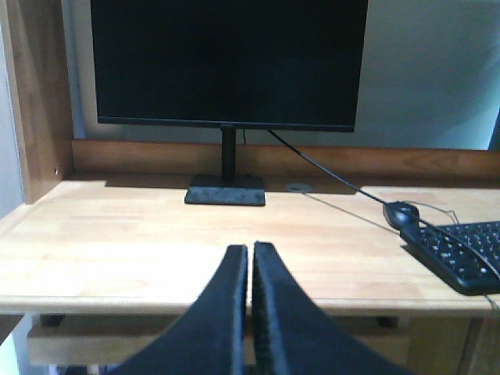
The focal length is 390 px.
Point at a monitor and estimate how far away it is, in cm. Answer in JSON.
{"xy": [226, 62], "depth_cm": 78.3}
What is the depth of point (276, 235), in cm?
69.1
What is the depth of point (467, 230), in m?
0.675
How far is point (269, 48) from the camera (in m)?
0.779
